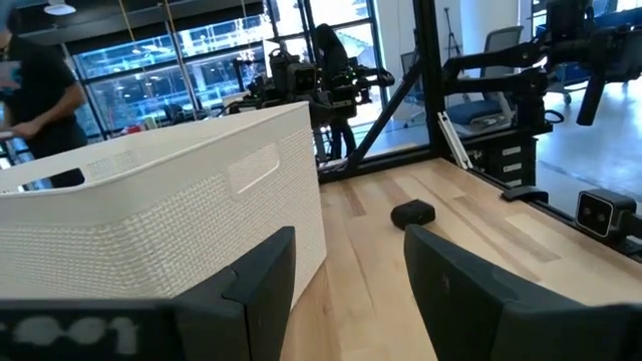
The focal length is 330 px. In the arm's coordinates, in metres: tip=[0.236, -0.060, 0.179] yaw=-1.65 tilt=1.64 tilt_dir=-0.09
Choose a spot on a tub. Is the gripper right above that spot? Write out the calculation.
Tub: at (150, 231)
Going straight down, the gripper lands: below the picture
Gap right in the picture ≈ -0.124 m
Gap up in the picture ≈ 0.087 m
Picture right, in the arm's axes = (cos(yaw), sin(yaw)) = (cos(-1.65), sin(-1.65)) = (-0.079, -0.997)
Picture up, in the arm's axes = (-sin(yaw), cos(yaw)) = (0.997, -0.079)
Move = gap right × picture right + gap up × picture up = -0.124 × (-0.079, -0.997) + 0.087 × (0.997, -0.079) = (0.097, 0.117) m
Goal = tip + move = (0.236, -0.060) + (0.097, 0.117) = (0.333, 0.057) m
Length of the move = √(0.097² + 0.117²) = 0.152 m
Lined up (within 0.02 m)? 0.152 ≥ 0.02, so no
